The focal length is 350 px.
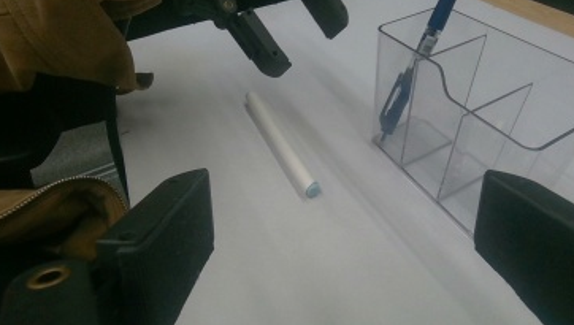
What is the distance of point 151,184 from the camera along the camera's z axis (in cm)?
29.4

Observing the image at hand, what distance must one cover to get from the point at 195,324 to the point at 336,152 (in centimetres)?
16.8

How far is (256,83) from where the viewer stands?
1.269 ft

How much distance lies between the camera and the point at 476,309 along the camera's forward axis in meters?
0.191

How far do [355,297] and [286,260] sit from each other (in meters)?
0.051

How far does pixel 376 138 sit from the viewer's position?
29.0 cm

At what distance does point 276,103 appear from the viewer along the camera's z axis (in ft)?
1.167

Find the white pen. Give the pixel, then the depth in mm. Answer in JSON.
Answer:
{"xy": [283, 143], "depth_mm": 295}

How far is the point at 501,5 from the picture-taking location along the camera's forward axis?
1.625 feet

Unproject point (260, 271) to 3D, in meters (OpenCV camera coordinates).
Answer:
(-0.017, 0.072, 0.226)

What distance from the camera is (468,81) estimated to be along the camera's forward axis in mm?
239

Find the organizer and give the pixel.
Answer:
[500, 95]

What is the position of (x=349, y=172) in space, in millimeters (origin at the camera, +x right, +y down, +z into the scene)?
(51, 8, 278)

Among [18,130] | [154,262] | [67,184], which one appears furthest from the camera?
[18,130]

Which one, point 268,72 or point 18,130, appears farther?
point 18,130

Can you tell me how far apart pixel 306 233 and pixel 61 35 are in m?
0.230

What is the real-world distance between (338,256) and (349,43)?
11.61 inches

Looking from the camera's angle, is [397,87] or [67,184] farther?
[67,184]

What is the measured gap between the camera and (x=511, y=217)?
0.077m
